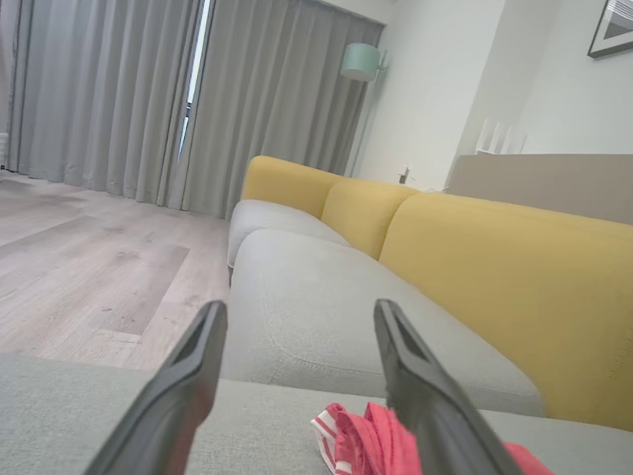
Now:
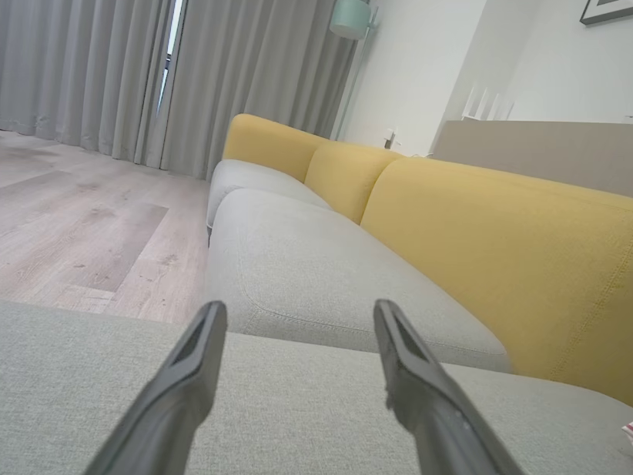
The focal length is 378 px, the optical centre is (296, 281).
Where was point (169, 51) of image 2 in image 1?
[190, 100]
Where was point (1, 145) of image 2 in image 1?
[33, 193]
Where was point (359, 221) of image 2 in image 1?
[378, 257]
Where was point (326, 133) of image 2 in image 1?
[341, 171]
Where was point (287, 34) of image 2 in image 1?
[300, 79]
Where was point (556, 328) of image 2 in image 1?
[589, 366]
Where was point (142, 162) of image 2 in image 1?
[164, 204]
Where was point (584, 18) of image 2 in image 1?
[591, 51]
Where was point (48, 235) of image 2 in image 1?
[77, 280]
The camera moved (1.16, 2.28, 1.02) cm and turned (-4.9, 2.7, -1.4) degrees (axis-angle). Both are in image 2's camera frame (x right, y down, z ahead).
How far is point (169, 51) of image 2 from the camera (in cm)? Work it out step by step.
Match in image 1: (190, 100)
Lens distortion: small
With the camera's turn undone = (190, 100) rotated by (4.9, -2.7, 1.4) degrees = (170, 52)
Shift in x = 170 - 169 = 1 px, too small to triangulate
Depth: about 304.5 cm
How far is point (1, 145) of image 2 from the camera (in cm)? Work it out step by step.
Match in image 1: (33, 193)
Lens distortion: too large to triangulate
Depth: about 243.5 cm
